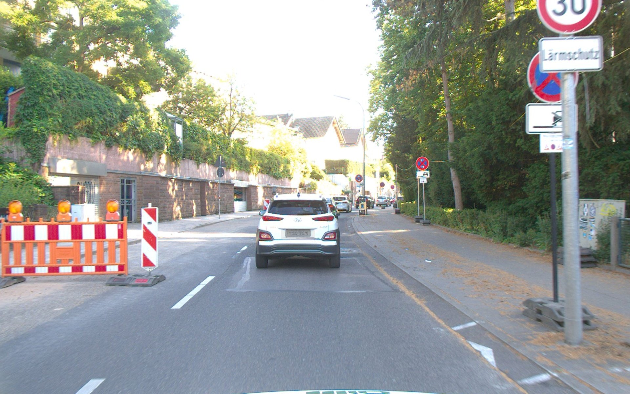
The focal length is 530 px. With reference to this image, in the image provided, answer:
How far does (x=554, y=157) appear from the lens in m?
12.9

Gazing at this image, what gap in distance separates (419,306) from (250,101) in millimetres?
43203

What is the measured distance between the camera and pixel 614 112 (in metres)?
10.9

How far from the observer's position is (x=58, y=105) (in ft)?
67.5

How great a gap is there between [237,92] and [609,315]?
147ft

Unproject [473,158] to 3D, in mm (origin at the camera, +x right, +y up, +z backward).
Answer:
(4641, 1032, -16068)

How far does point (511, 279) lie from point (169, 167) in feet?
84.5

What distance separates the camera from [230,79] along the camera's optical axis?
1948 inches

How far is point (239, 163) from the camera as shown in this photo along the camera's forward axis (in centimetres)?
4755

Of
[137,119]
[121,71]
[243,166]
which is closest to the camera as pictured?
[137,119]

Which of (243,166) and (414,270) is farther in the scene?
(243,166)

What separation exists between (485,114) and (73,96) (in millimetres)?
16526

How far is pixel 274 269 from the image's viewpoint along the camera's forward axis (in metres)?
11.2

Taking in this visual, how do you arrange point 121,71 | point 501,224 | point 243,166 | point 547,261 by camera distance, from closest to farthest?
point 547,261 < point 501,224 < point 121,71 < point 243,166

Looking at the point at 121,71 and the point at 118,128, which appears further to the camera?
the point at 121,71

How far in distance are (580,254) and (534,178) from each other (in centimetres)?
445

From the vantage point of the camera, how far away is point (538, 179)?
13.8 m

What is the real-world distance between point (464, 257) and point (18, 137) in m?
16.8

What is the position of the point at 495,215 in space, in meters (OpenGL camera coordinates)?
(5.16, -0.61, -15.57)

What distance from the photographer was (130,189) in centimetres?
2795

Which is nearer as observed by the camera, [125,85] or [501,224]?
[501,224]

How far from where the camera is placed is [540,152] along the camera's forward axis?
48.9ft

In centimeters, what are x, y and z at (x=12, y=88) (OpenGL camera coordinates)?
(-1248, 407, -2151)
